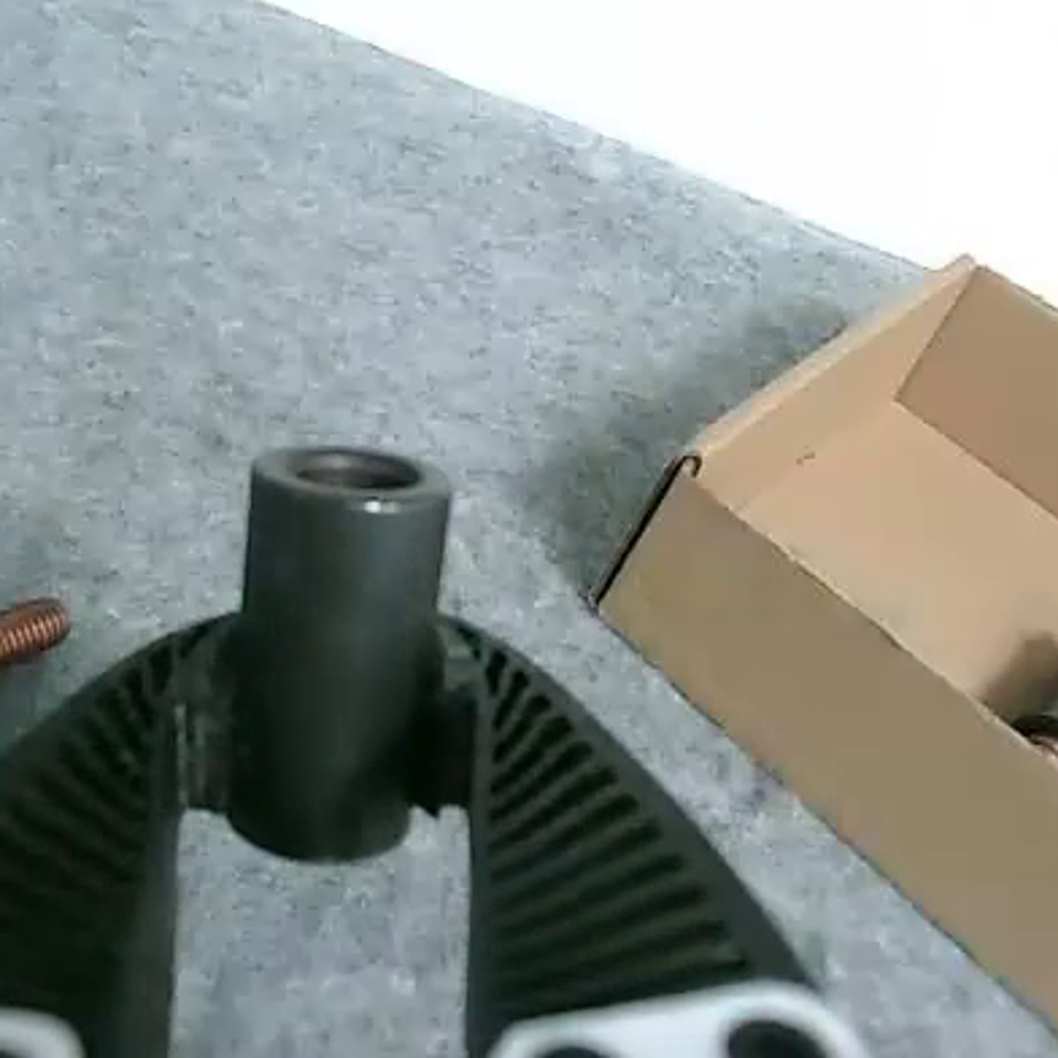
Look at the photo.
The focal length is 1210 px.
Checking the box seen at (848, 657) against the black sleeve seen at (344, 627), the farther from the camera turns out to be the box.
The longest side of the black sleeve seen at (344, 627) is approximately 3.8 cm.
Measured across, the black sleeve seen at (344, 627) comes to 2.0 cm.
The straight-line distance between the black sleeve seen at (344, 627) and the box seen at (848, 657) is 15.4 cm.
